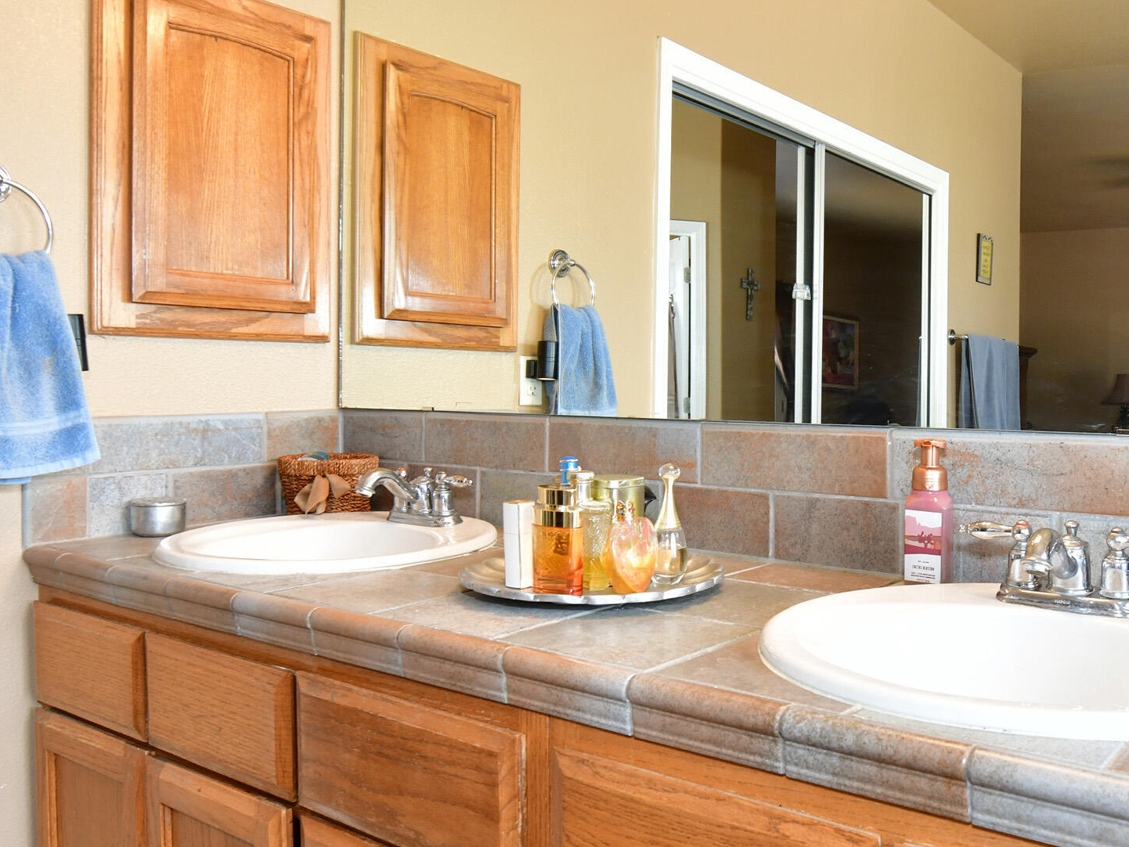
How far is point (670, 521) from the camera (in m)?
1.26
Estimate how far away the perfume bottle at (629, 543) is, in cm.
122.1
